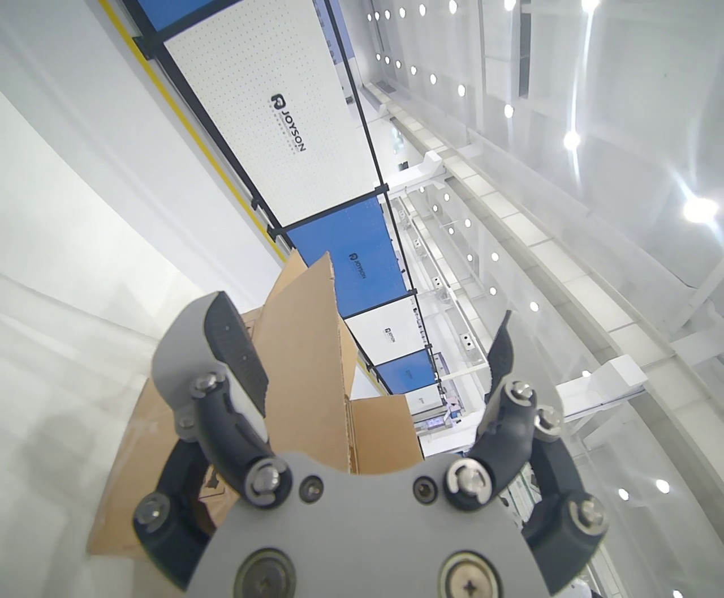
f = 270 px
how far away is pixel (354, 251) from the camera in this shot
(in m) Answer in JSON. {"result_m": 2.77}
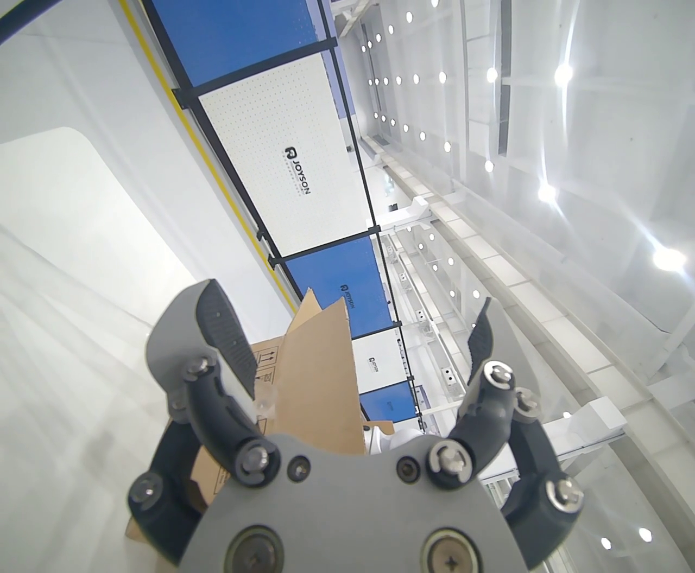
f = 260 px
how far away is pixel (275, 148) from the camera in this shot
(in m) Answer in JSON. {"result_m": 2.02}
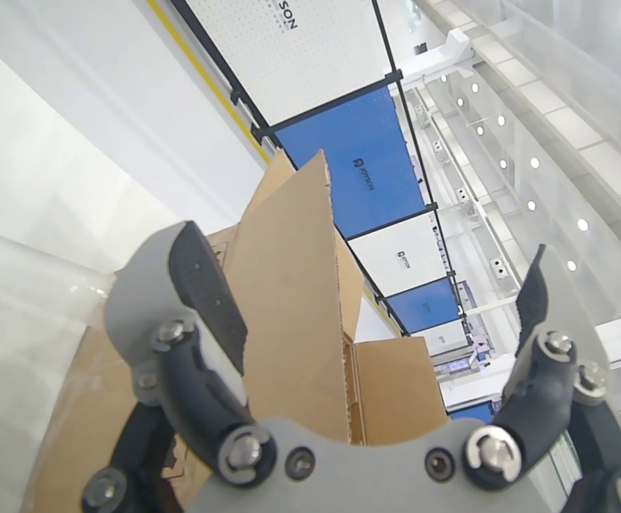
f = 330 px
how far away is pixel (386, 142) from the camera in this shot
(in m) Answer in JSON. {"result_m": 2.53}
